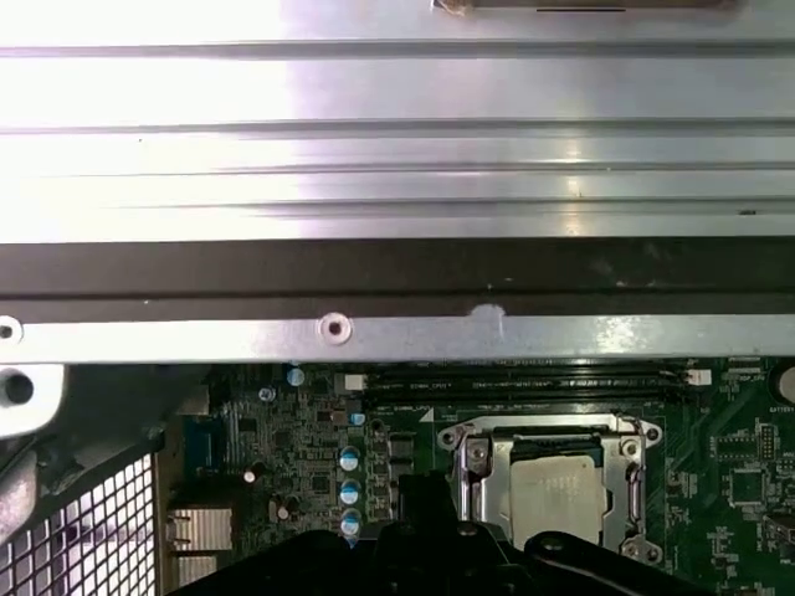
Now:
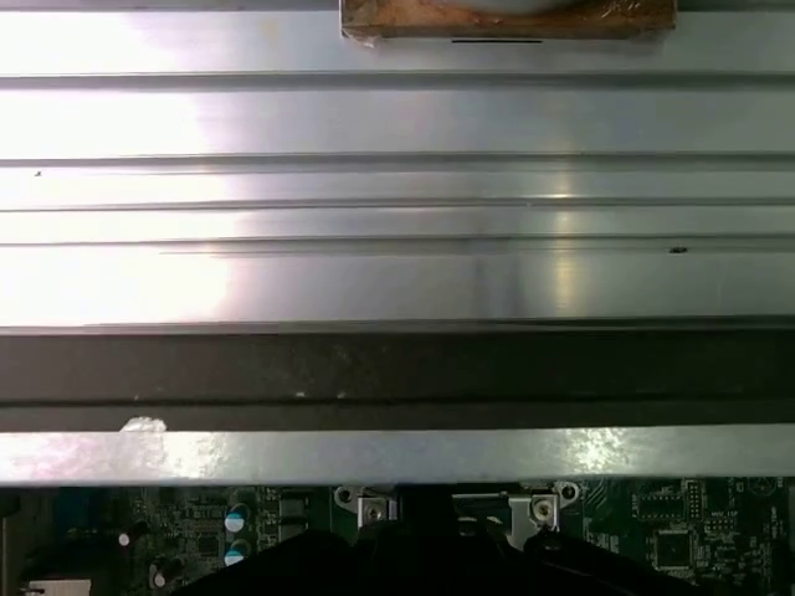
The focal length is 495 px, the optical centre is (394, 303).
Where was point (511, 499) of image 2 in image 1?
[602, 440]
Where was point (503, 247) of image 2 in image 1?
[583, 209]
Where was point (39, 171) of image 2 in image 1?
[140, 138]
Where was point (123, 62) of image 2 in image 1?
[222, 31]
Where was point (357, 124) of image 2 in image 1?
[446, 91]
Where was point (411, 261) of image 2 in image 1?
[497, 222]
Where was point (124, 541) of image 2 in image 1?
[250, 478]
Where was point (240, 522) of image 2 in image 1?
[354, 461]
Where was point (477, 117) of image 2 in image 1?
[561, 84]
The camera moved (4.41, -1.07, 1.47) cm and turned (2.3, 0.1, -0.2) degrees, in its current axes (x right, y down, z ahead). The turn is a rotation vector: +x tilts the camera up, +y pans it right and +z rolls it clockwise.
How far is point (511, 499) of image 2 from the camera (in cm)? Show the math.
Match in image 1: (602, 440)
Lens distortion: small
Corrected for the turn = (602, 440) rotated by (-2.3, -0.1, 0.2) degrees = (603, 462)
Parallax in x = 603 - 511 = 92 px
Pixels from centre = 603 - 394 = 209 px
Depth = (focal length · move right - pixels from centre · move ahead) / parallax = (495 · 4.41 - 209 · 1.47) / 92 = (2182.95 - 307.23) / 92 = 1875.72 / 92 = 20.4 cm
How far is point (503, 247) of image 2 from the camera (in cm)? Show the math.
Match in image 1: (583, 209)
Lens distortion: small
Corrected for the turn = (583, 209) rotated by (-2.3, -0.1, 0.2) degrees = (581, 230)
Parallax in x = 581 - 503 = 78 px
Pixels from centre = 581 - 394 = 187 px
Depth = (focal length · move right - pixels from centre · move ahead) / parallax = (495 · 4.41 - 187 · 1.47) / 78 = (2182.95 - 274.89) / 78 = 1908.06 / 78 = 24.5 cm
